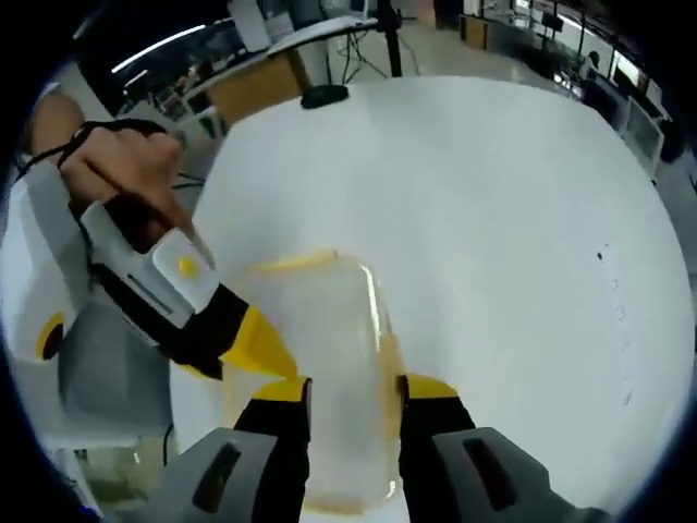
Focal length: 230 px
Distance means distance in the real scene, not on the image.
> Quick check: how far is the point at (379, 245) from the point at (216, 220)? Roughly is fine.
Measured in 3D, the distance from the point at (379, 245) to the point at (216, 220) is 249 mm.
> From where the camera stands, is the point at (490, 159) or the point at (216, 220) closer?
Between the point at (490, 159) and the point at (216, 220), the one closer to the camera is the point at (490, 159).
> Depth check: is the point at (379, 245) in front of the point at (395, 162) from the camera's point of view? Reply YES or NO.
YES
> What is the direct line distance between the point at (220, 189) and the point at (506, 194)? Roughly is fine.
The point at (506, 194) lies at a distance from the point at (220, 189) of about 431 mm.
> Find out if the point at (220, 189) is farther than 200 mm from the camera
Reply YES or NO.
YES
> Which is more close to camera, the point at (227, 97) or the point at (506, 194)?
In the depth comparison of the point at (227, 97) and the point at (506, 194), the closer one is the point at (506, 194).
